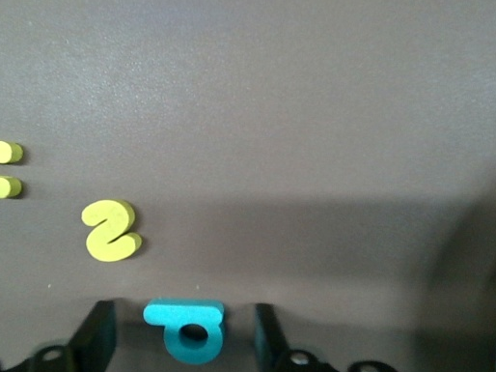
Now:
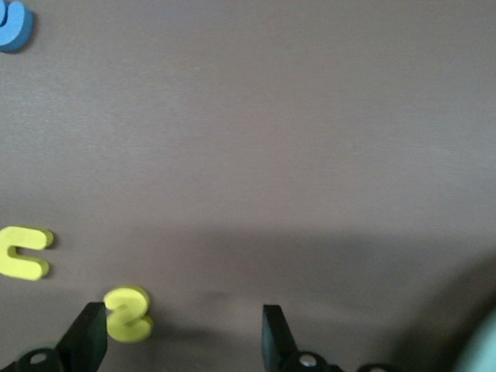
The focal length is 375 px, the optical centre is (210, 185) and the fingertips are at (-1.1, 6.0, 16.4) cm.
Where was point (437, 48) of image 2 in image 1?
out of view
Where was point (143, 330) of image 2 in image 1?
[129, 247]
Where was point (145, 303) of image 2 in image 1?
[130, 218]
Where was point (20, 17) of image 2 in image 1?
out of view
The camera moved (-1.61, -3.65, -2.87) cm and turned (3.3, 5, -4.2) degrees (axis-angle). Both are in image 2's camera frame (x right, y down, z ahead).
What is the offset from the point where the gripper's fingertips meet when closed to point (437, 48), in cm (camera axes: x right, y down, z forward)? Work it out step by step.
Match in image 1: out of view, so can't triangulate
Depth ≈ 17.8 cm
Right of the camera ≈ 10.9 cm
Down from the camera ≈ -6.6 cm
From the fingertips = (right, down, depth) − fingertips = (10.9, -6.6, 17.8) − (-1.1, 6.0, 16.4) = (12.0, -12.6, 1.4) cm
Between the fingers? no
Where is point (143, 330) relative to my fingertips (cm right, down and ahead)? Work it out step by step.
Match in image 1: (129, 247)
Lens distortion: small
With the camera's turn undone = (129, 247) rotated by (-3.3, -5, 4.2) degrees = (88, 264)
Parallax in y = 264 − 330 = -66 px
Pixels from centre = 264 − 185 = 79 px
Depth = (focal length × move down − pixels from centre × move ahead) / parallax = (375 × (-3.65) − 79 × (-2.87)) / (-66) = (-1368.75 − (-226.73)) / (-66) = -1142.02 / (-66) = 17.3 cm
Right of the camera = (x − centre x) × depth / focal length = (143 − 210) × 17.3 / 375 = -3.1 cm
Down from the camera = (y − centre y) × depth / focal length = (330 − 185) × 17.3 / 375 = 6.7 cm
From the fingertips = (right, down, depth) − fingertips = (-3.1, 6.7, 17.3) − (-1.1, 6.0, 16.4) = (-2.0, 0.7, 0.9) cm
Between the fingers? maybe
